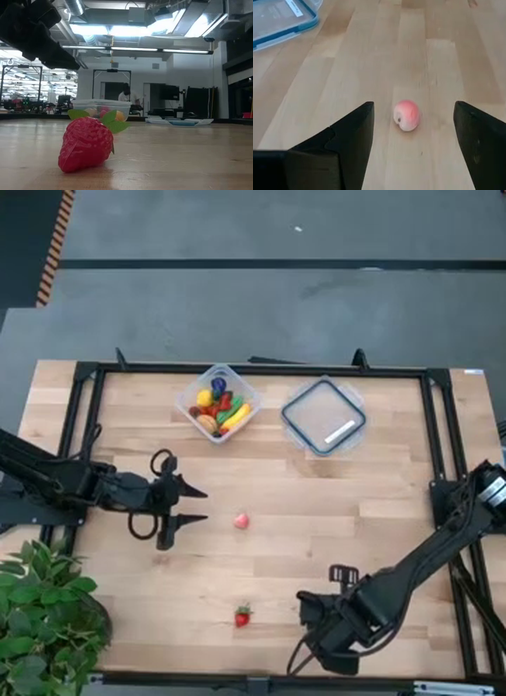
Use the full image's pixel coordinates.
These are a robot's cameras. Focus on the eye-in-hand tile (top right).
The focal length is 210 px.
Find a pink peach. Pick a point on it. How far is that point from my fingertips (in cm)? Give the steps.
Where the fingertips would meet: at (411, 112), depth ≈ 11.0 cm
Pink peach: at (406, 116), depth ≈ 22.4 cm
Forward = object depth − fingertip depth = 22.4 − 11.0 = 11.4 cm
Right of the fingertips ≈ 0.5 cm
Down from the fingertips ≈ 2.3 cm
Total distance = √(forward² + right² + down²) = √(11.4² + 0.5² + 2.3²) = 11.6 cm
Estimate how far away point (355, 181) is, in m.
0.077
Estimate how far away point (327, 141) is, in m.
0.066
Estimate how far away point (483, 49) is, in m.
0.332
